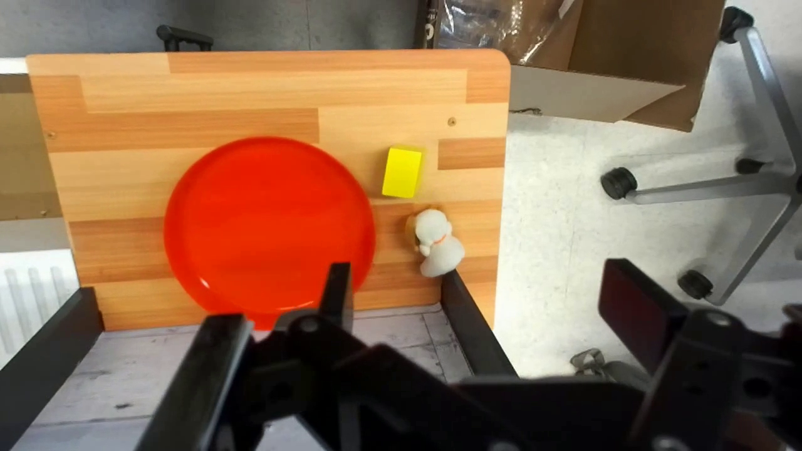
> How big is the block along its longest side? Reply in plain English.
A ruler laid along the block would read about 4.6cm.
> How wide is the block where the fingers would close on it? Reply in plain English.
Edge to edge, the block spans 3.2cm.
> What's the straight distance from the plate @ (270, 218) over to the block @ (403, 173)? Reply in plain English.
Taking depth into account, the plate and the block are 12.9cm apart.
